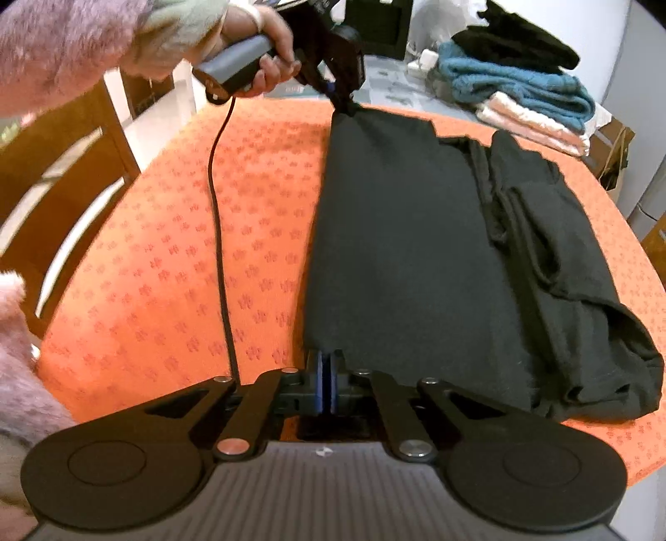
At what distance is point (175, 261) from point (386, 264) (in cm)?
17.9

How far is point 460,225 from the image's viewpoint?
11.33 inches

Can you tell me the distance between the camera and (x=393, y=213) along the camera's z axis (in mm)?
281

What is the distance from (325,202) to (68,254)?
454 millimetres

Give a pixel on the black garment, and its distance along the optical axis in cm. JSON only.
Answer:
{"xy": [416, 258], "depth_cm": 25.2}

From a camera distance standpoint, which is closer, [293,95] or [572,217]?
[572,217]

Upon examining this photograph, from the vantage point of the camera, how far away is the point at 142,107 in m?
2.26

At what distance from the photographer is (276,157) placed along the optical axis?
349mm

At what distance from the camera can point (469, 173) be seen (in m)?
0.36

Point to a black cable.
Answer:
(219, 249)

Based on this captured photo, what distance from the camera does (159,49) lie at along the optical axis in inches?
6.28

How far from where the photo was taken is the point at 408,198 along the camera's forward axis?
0.986 feet

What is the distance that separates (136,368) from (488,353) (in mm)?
258

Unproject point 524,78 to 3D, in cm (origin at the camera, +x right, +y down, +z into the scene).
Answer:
(38.5, -39.9, 40.8)

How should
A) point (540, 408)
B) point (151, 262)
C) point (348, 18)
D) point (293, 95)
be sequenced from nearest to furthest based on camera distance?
point (540, 408) < point (151, 262) < point (293, 95) < point (348, 18)

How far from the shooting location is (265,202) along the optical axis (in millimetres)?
296

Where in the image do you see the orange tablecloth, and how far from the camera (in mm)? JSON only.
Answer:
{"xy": [167, 233], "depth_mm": 266}

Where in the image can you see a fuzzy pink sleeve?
(63, 46)

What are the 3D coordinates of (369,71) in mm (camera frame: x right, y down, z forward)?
(107, -530, 640)

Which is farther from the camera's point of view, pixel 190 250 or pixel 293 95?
pixel 293 95
